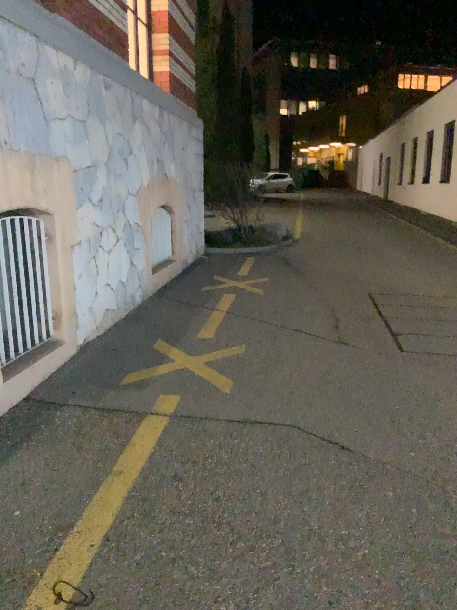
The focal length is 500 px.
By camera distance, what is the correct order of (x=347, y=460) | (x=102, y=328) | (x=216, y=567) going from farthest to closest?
(x=102, y=328)
(x=347, y=460)
(x=216, y=567)

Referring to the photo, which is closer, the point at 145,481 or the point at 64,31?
the point at 145,481

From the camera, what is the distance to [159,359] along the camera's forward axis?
402 cm

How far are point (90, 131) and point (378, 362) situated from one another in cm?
305

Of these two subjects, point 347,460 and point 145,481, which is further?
point 347,460

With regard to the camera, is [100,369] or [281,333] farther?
[281,333]

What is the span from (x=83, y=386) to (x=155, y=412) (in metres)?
0.66

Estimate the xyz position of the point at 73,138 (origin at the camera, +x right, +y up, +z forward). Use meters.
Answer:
(-1.20, 1.25, 3.95)

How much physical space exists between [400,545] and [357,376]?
1738mm

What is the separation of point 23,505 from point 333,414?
183cm

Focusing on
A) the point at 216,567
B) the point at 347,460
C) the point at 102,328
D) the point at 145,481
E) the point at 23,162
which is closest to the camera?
the point at 216,567

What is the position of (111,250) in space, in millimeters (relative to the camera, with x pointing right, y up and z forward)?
(-1098, 456, 4793)

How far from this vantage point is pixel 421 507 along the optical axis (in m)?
2.33

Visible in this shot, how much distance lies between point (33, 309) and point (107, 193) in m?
1.48

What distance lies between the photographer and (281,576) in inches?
75.3

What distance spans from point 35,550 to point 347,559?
1.24 meters

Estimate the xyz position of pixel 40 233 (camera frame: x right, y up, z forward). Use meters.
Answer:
(-1.33, 0.46, 3.58)

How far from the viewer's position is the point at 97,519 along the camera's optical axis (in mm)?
2199

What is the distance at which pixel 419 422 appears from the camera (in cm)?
309

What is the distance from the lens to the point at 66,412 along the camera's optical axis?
124 inches

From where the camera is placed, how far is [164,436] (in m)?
2.90

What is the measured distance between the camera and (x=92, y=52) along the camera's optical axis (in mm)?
4336

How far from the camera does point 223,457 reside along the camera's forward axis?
2.70m
